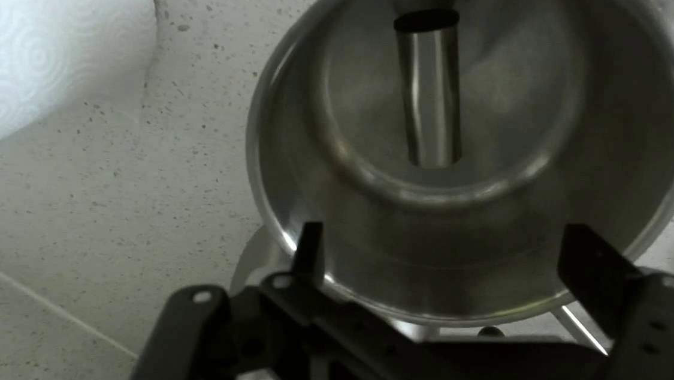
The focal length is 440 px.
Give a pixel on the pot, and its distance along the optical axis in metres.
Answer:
(623, 125), 0.196 metres

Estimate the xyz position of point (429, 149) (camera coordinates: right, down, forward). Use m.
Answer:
(0.053, -0.023, 0.247)

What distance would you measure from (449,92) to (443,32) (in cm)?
3.2

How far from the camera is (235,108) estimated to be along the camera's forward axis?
284 mm

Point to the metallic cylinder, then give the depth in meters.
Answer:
(431,102), 0.232 meters

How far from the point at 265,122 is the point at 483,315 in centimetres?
14.1

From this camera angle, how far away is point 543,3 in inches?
8.61

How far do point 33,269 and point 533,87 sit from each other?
43.8cm

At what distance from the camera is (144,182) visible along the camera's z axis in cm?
33.0

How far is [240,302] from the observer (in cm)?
11.5

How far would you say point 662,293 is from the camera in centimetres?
10.6

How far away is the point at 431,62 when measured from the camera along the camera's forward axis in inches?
8.63

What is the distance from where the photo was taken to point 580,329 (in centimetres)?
21.3

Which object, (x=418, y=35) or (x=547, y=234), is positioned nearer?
(x=418, y=35)

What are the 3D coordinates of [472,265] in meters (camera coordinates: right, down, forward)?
(0.079, 0.044, 0.253)

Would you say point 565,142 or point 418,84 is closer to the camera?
point 418,84

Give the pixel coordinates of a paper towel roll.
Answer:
(49, 42)

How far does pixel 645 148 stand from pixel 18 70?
0.830ft

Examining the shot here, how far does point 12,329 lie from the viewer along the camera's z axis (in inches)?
17.15
